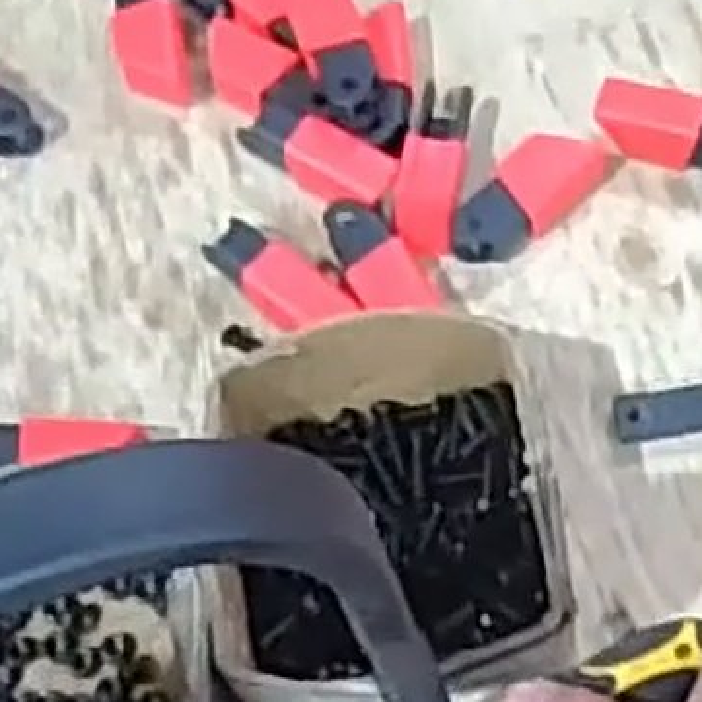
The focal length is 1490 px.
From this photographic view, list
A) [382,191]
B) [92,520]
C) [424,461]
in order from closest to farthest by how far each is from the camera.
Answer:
1. [92,520]
2. [424,461]
3. [382,191]

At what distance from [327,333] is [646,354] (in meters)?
0.158

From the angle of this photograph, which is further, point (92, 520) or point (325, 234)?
point (325, 234)

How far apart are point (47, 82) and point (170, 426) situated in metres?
0.217

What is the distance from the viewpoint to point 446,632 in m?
0.618

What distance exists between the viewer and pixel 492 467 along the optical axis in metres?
0.648

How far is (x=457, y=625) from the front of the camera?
2.027 feet

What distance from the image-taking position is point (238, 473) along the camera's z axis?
1.284 feet

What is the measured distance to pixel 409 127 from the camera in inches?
29.25

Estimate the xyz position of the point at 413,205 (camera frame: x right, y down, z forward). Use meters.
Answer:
(0.031, -0.072, 0.730)

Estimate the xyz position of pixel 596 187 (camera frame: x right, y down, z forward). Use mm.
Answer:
(124, -83, 744)

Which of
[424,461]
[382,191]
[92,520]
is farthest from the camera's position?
[382,191]

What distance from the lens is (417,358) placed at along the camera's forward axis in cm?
67.0

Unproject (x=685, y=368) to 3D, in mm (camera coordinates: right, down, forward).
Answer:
(158, 9, 693)

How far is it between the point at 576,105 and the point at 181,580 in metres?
0.338

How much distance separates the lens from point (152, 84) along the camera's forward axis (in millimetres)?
793

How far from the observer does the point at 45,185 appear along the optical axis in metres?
0.780

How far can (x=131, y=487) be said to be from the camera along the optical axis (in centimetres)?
37.9

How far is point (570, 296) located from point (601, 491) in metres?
0.102

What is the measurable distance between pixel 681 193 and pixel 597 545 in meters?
0.192

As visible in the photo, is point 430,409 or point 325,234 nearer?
point 430,409

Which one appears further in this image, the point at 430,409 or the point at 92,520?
the point at 430,409

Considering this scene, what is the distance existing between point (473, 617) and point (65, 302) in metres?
0.268
